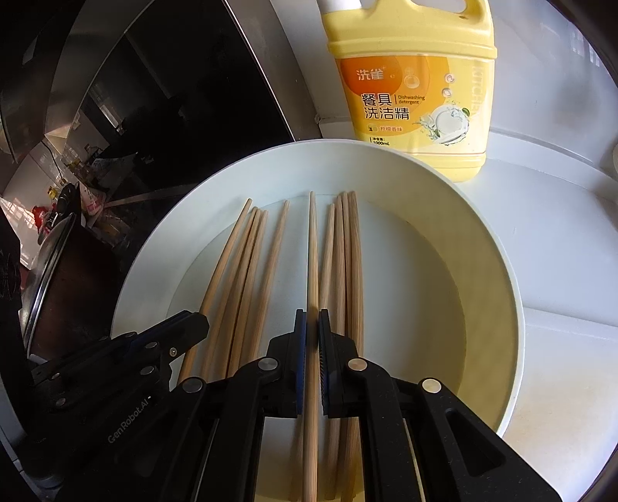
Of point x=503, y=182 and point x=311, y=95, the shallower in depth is point x=503, y=182.
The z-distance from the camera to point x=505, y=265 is 85 mm.
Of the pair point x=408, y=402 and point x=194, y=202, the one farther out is point x=194, y=202.
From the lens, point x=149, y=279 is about 194 mm away.
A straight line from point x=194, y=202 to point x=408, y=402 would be 229 mm long.
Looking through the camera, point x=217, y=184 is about 205 mm away.
